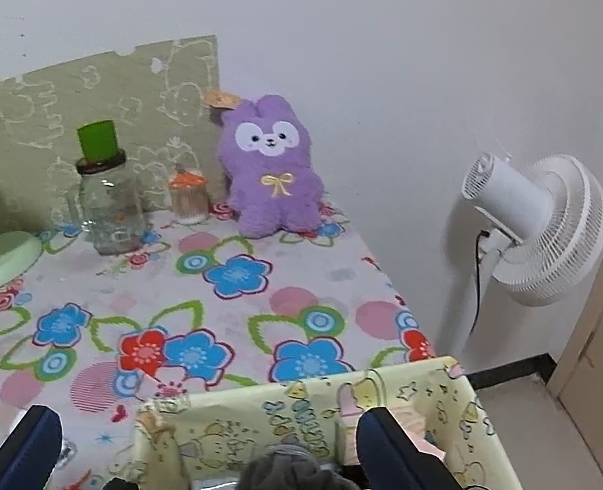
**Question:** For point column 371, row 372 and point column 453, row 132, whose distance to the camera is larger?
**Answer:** point column 453, row 132

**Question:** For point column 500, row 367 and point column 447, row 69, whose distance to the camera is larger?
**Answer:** point column 500, row 367

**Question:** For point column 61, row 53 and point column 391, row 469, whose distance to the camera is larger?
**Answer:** point column 61, row 53

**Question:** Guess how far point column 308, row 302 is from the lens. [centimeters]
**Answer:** 44.4 centimeters

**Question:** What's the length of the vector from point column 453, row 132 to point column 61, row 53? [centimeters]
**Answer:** 69.2 centimeters

